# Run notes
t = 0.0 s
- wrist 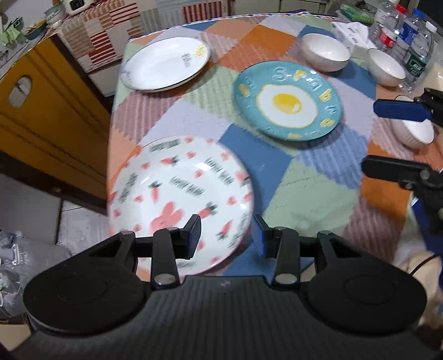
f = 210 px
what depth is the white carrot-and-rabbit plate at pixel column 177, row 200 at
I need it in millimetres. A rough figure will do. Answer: 292 millimeters
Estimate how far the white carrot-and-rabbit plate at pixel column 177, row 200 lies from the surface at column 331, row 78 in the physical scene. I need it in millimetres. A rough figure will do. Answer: 416 millimeters
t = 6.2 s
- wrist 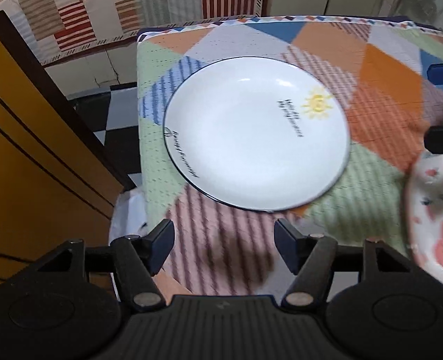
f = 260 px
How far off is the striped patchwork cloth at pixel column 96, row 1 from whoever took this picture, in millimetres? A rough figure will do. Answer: 813 millimeters
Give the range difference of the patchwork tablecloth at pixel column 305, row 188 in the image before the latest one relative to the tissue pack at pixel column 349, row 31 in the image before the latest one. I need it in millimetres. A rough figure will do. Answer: -112 millimeters
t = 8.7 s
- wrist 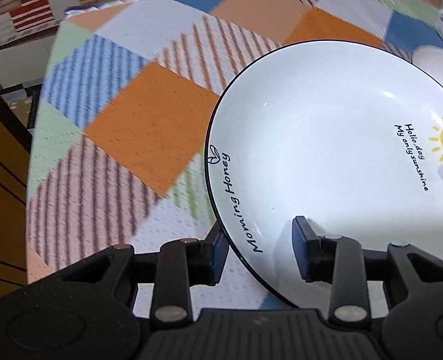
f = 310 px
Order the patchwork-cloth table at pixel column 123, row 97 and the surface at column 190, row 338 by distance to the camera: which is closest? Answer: the surface at column 190, row 338
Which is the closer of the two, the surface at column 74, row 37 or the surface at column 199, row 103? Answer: the surface at column 199, row 103
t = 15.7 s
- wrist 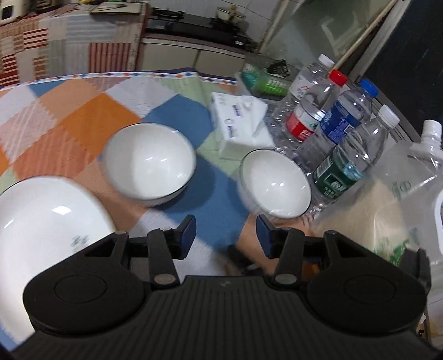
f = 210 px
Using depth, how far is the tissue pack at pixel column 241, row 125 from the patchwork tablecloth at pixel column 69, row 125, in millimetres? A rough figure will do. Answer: 312 millimeters
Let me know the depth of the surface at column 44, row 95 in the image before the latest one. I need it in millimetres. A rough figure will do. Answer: 336 millimeters
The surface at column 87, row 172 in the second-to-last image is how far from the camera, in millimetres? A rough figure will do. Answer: 290 millimeters
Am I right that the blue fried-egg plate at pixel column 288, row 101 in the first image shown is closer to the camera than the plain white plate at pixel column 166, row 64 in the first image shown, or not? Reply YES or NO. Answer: YES
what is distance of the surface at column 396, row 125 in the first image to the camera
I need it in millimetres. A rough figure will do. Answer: 290 millimeters
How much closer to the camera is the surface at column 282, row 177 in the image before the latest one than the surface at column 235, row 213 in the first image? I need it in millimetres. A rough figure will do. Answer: 95 millimeters
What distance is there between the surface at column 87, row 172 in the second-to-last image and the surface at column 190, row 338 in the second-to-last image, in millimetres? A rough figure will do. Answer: 269 millimeters
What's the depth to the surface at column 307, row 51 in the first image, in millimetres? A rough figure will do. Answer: 361 millimeters
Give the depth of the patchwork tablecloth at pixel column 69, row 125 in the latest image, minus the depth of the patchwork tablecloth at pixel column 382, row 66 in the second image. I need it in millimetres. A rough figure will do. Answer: -70 millimeters
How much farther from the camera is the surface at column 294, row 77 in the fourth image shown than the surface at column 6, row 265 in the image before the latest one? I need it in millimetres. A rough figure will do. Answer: 83 millimeters
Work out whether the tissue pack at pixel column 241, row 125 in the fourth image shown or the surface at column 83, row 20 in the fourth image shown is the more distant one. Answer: the surface at column 83, row 20 in the fourth image shown
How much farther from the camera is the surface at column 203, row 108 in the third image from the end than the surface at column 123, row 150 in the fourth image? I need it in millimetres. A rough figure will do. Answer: 41 millimeters
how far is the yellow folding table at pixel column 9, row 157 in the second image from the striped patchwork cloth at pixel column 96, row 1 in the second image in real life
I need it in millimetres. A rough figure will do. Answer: 947 millimeters
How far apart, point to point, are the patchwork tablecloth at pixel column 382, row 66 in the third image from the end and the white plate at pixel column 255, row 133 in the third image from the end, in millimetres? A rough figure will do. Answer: 286 millimeters
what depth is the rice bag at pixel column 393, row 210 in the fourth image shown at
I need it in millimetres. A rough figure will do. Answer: 194 millimeters
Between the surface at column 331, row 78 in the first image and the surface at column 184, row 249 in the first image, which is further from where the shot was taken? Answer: the surface at column 331, row 78 in the first image
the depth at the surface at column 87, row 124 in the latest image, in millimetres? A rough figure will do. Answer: 305 millimeters
